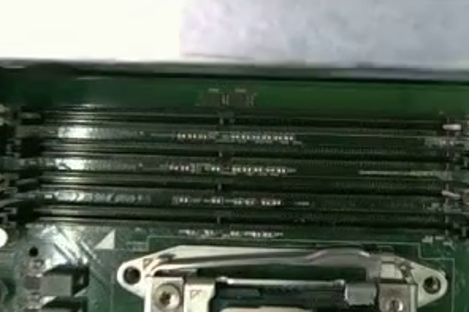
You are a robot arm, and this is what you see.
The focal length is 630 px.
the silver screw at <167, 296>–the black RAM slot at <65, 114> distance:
6.5 centimetres
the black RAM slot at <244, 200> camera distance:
19.7 centimetres
